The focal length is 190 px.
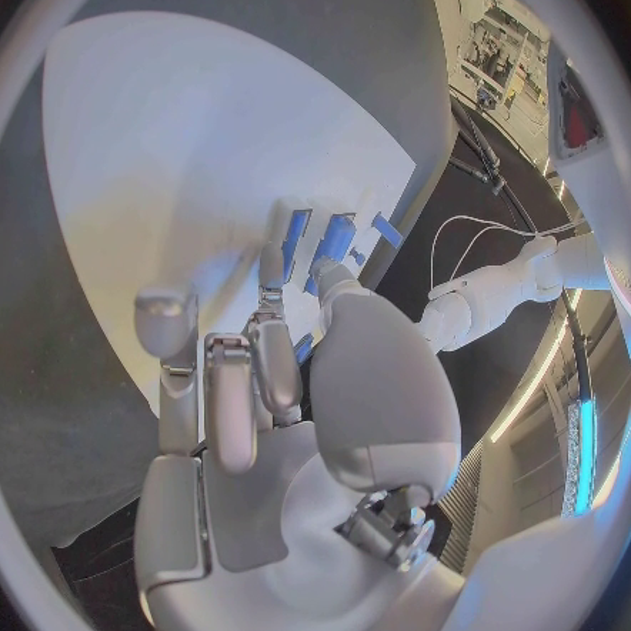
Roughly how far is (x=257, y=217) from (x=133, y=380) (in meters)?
0.121

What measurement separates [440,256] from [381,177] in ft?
1.997

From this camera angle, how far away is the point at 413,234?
0.676 meters

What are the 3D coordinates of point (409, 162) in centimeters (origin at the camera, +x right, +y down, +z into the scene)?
(14.0, -17.8, 23.0)

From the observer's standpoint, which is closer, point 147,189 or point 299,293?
point 147,189

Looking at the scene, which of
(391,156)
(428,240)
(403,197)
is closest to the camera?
(391,156)

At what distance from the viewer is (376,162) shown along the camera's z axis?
0.535 feet

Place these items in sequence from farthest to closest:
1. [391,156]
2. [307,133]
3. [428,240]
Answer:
[428,240] > [391,156] > [307,133]

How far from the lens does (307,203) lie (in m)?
0.128

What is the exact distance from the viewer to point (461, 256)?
1.985 feet

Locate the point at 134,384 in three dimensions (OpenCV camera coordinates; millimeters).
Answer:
(-130, 41, 97)

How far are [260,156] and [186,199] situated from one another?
40 mm

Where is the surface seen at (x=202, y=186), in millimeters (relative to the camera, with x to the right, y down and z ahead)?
(-49, -45, 67)

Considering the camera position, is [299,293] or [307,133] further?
[299,293]

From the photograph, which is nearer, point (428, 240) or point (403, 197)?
point (403, 197)

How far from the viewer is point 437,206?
585mm

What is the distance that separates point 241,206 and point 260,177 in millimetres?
16

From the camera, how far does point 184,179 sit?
59 mm

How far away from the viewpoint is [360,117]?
0.365 feet

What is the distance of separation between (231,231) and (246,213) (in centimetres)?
1.1

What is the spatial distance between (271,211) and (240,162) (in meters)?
0.037

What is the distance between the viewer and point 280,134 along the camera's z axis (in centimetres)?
8.0

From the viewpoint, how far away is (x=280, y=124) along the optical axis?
0.076 metres
